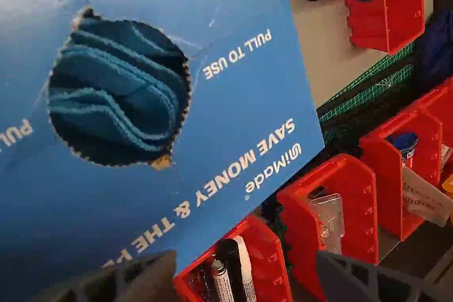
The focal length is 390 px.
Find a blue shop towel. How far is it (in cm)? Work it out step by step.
Position in the image: (119, 98)
Endpoints: (94, 163), (143, 23)
Apparent size = √((143 - 94)² + (163 - 23)²) = 148 px
Actual size ≈ 5.4 cm
Distance = focal length · actual size / apparent size = 390 · 5.4 / 148 = 14.2 cm
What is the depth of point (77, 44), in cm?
12.5
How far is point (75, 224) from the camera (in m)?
0.142
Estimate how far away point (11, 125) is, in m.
0.120
